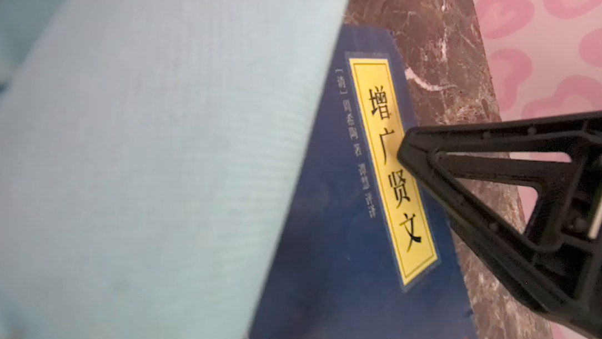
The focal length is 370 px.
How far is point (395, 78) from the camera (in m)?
0.203
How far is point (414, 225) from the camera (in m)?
0.181
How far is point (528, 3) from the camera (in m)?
0.377
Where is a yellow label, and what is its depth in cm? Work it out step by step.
Pixel: (370, 70)
Edges: (365, 58), (420, 272)
Size in pixels = sqrt((420 - 365)**2 + (272 - 58)**2) = 221 px
True size ~ 10.1 cm
Distance = focal length * true size / size in pixels = 370 * 10.1 / 221 = 16.9 cm
